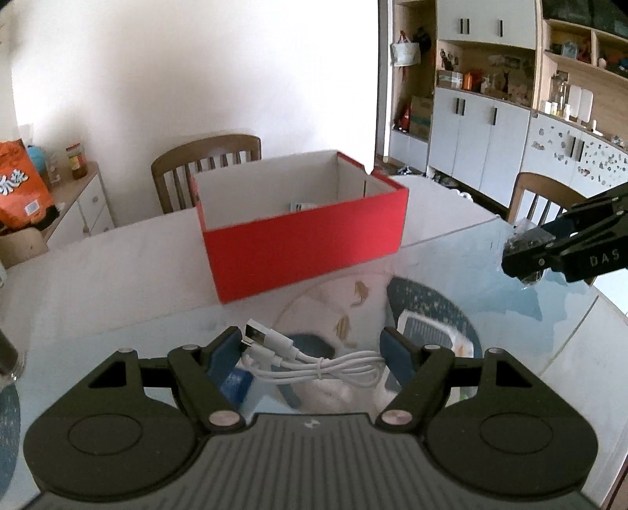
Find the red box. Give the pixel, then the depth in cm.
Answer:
(306, 251), 36.9 cm

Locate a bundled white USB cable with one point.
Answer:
[314, 359]

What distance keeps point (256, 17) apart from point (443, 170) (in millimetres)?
2167

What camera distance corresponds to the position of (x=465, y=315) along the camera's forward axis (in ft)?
1.102

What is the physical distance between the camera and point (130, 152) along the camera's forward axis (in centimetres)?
96.7

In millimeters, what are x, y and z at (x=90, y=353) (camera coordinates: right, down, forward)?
(-281, 118, 283)

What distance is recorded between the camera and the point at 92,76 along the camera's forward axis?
0.709m

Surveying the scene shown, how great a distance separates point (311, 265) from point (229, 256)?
4.48 inches

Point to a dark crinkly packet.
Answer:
(524, 239)

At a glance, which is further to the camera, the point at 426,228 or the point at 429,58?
the point at 429,58

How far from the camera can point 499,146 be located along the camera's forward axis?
1785 mm

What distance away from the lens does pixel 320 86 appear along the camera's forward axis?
112.1cm

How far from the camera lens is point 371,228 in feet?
1.296

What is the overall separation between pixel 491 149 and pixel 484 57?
3.133 ft

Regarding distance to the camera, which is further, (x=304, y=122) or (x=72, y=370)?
(x=304, y=122)

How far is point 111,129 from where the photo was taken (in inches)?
34.38

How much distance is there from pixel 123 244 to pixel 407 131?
296.3 cm

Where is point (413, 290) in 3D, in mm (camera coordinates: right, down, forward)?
(139, 39, 377)

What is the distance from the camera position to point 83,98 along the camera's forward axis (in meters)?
0.740

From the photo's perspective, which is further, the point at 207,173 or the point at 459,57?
the point at 459,57
